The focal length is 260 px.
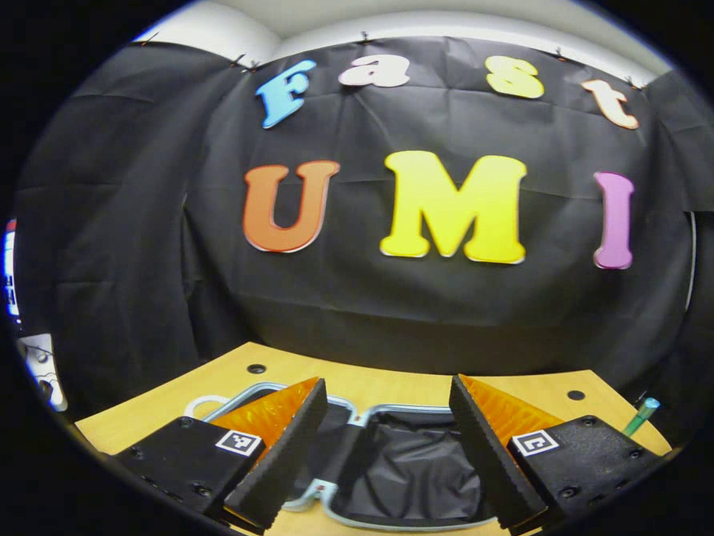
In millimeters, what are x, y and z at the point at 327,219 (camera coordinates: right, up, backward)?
(-76, 139, -625)

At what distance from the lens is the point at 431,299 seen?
566 mm

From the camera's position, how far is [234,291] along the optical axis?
72.3cm

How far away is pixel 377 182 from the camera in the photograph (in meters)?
0.585

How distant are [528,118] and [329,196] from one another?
0.609 m

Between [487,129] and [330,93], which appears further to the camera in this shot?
[330,93]

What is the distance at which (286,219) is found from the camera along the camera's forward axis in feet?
2.172

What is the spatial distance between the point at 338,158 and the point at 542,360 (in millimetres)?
825

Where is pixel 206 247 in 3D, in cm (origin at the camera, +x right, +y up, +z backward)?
(-50.3, 7.5, -73.1)

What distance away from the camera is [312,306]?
25.90 inches

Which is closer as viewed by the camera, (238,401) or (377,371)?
(238,401)

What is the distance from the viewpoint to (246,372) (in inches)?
21.94

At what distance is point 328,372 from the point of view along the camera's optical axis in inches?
23.87

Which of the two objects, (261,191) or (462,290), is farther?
(261,191)

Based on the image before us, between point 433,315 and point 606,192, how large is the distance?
24.25 inches

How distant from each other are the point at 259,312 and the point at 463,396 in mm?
694

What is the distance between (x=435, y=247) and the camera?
55.7cm

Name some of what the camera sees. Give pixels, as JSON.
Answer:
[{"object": "green tube", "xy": [641, 415]}, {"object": "suitcase", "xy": [397, 468]}]
